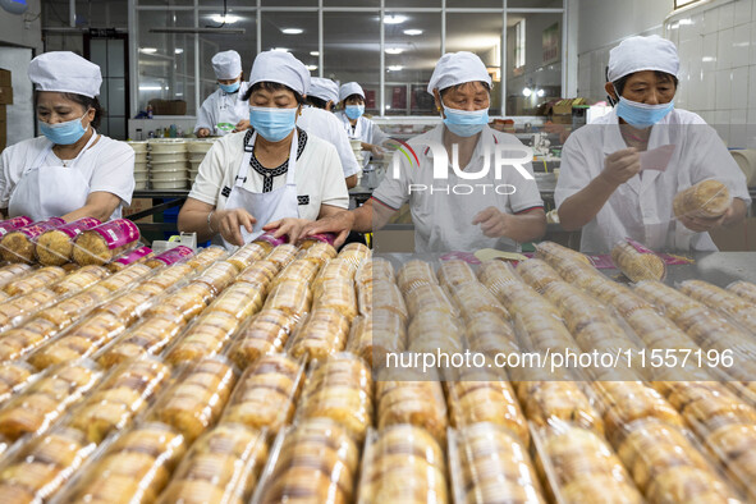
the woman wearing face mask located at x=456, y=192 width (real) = 0.5 m
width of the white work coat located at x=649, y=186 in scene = 0.5 m
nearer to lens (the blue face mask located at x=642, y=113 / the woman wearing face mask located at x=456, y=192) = the woman wearing face mask
